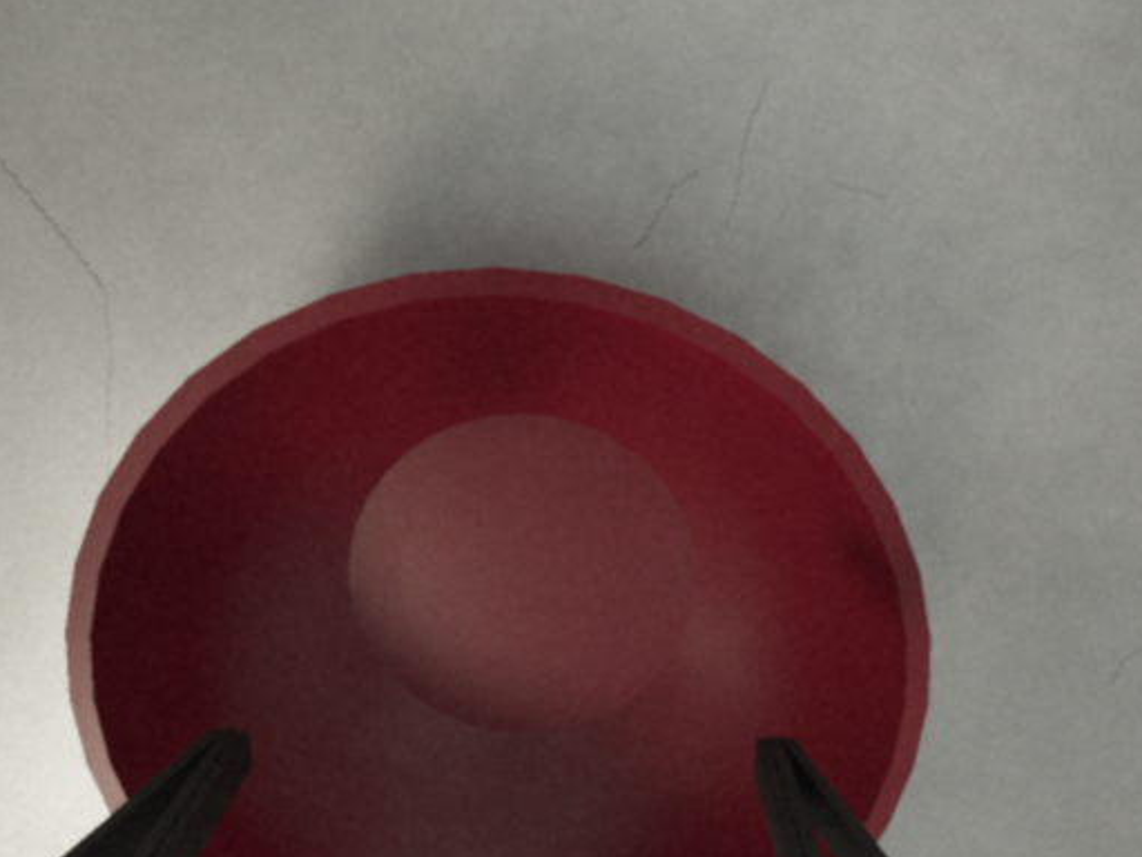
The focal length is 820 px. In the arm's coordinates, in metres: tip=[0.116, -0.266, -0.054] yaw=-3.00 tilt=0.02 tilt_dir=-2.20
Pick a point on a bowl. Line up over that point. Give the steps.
Bowl: pixel (498, 621)
Going straight down, the gripper lands at: (528, 584)
Gap right in the image: about -0.005 m
Gap up in the image: about -0.006 m
Image right, in the arm's axes = (cos(yaw), sin(yaw)) = (cos(-3.00), sin(-3.00)) = (-0.990, -0.141)
Image up, in the arm's axes = (-sin(yaw), cos(yaw)) = (0.141, -0.990)
Move = gap right * image right + gap up * image up = -0.005 * (-0.990, -0.141) + (-0.006) * (0.141, -0.990) = (0.004, 0.007) m
New position = tip + move = (0.116, -0.266) + (0.004, 0.007) = (0.120, -0.259) m
Distance to move = sqrt(0.004^2 + 0.007^2) = 0.008 m
Lined up before the move (within 0.02 m)? 0.008 < 0.02, so yes
